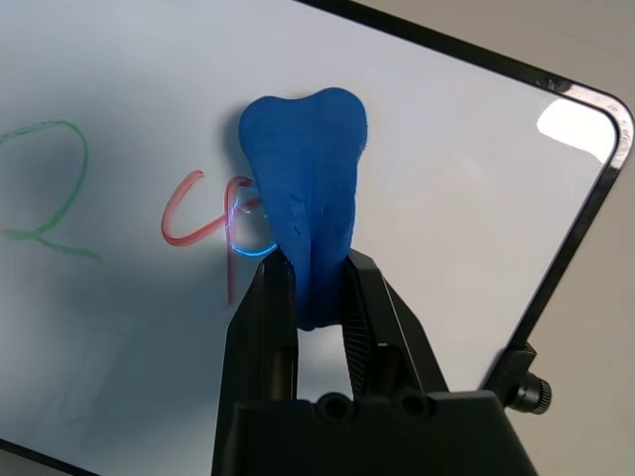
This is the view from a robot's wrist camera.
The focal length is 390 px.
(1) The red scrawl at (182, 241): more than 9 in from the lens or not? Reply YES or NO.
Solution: NO
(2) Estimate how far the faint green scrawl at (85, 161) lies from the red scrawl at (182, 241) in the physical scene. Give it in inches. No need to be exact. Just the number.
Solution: 2
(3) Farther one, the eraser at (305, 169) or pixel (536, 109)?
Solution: pixel (536, 109)
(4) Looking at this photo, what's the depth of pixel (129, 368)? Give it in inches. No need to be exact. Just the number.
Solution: 7
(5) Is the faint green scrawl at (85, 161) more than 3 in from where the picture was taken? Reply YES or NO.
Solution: YES
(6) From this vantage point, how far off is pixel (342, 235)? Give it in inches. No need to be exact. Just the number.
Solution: 5
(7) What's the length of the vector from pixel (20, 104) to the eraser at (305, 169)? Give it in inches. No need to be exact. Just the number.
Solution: 5
